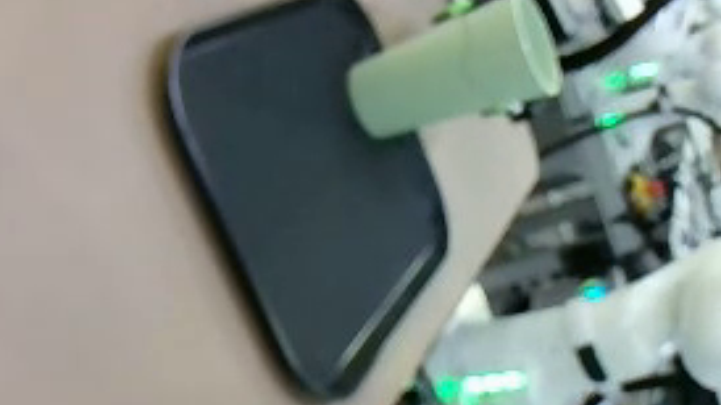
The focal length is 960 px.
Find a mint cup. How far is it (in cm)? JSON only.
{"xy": [490, 59], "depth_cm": 73.7}
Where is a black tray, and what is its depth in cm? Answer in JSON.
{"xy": [327, 211], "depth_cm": 70.6}
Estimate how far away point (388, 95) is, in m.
0.780
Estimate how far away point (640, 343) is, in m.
1.122
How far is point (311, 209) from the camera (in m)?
0.690
